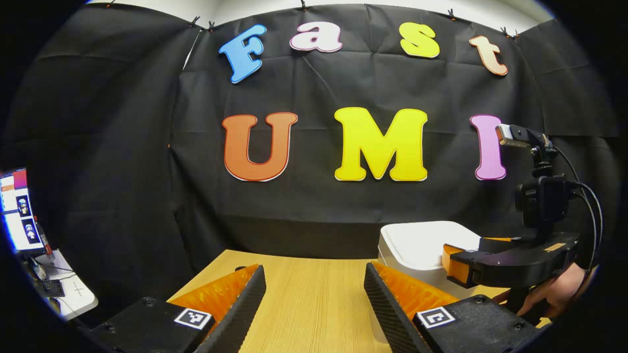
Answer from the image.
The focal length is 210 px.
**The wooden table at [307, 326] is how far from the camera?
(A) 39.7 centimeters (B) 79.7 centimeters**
A

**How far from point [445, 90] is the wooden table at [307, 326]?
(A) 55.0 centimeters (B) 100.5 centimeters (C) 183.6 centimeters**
B

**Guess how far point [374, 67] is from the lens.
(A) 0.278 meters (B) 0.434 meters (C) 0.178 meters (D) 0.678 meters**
D

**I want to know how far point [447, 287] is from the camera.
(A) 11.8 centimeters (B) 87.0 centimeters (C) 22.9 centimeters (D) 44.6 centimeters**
C

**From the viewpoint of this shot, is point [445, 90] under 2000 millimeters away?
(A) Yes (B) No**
A

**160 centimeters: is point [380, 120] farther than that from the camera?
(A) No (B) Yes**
A

